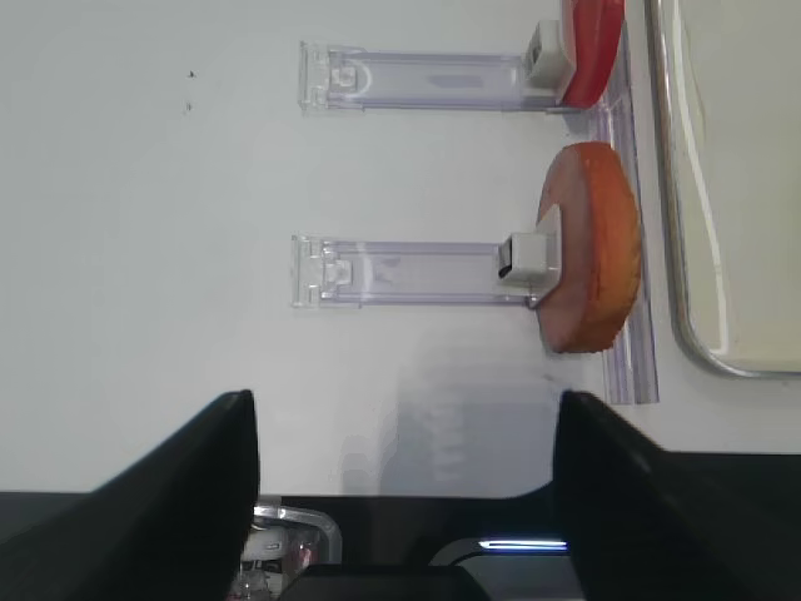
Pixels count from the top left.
lateral correction for the outer slice seen at column 585, row 312 (m; count left as positive) = -0.072
